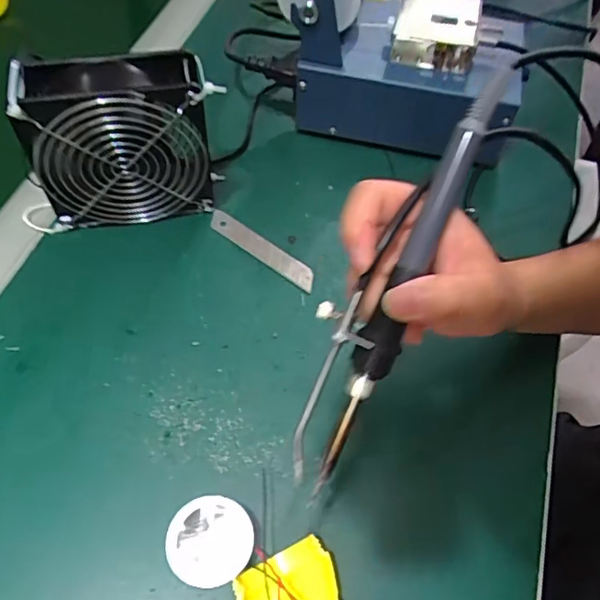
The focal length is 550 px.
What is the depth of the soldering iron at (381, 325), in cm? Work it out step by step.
Edge pixels: (485, 87), (319, 488)
Real size parallel to the image plane ≈ 20.2 cm
Size in pixels = √((485 − 319)² + (488 − 87)²) = 434 px
Depth = focal length × real size ÷ size in pixels = 550 × 20.2 ÷ 434 = 25.6 cm
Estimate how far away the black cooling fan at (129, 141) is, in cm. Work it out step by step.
Edge pixels: (6, 92), (225, 92)
Real size parallel to the image plane ≈ 16.1 cm
Size in pixels = 225 − 6 = 219 px
Depth = focal length × real size ÷ size in pixels = 550 × 16.1 ÷ 219 = 40.4 cm
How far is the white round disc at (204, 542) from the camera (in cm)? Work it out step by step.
Edge pixels: (209, 495), (209, 589)
Real size parallel to the image plane ≈ 5.3 cm
Size in pixels = 589 − 495 = 94 px
Depth = focal length × real size ÷ size in pixels = 550 × 5.3 ÷ 94 = 31.0 cm
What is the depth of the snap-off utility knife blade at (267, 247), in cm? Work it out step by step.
Edge pixels: (212, 214), (312, 284)
Real size parallel to the image plane ≈ 9.7 cm
Size in pixels = √((312 − 212)² + (284 − 214)²) = 122 px
Depth = focal length × real size ÷ size in pixels = 550 × 9.7 ÷ 122 = 43.7 cm
